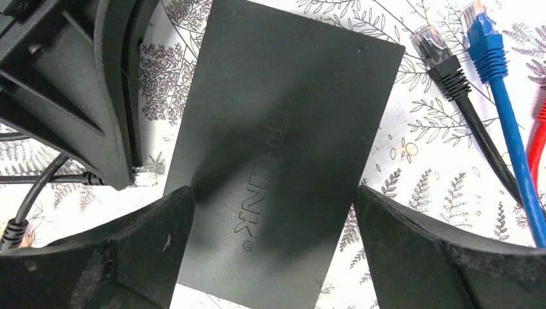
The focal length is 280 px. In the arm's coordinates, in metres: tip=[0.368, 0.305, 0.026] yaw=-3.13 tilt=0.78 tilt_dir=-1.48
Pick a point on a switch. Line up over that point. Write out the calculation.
Switch: pixel (283, 122)
Going straight down, the gripper lands at: (274, 191)
Error right in the picture ~ 0.005 m
Error up in the picture ~ 0.037 m
Picture right, in the arm's axes = (cos(yaw), sin(yaw)) = (cos(-3.13), sin(-3.13)) = (-1.000, -0.012)
Picture up, in the arm's axes = (-sin(yaw), cos(yaw)) = (0.012, -1.000)
Move = error right * picture right + error up * picture up = 0.005 * (-1.000, -0.012) + 0.037 * (0.012, -1.000) = (-0.005, -0.037) m
Target = tip + move = (0.368, 0.305) + (-0.005, -0.037) = (0.363, 0.268) m
Distance to move = sqrt((-0.005)**2 + (-0.037)**2) = 0.037 m
Lined up before the move (within 0.02 m)? 0.037 >= 0.02, so no
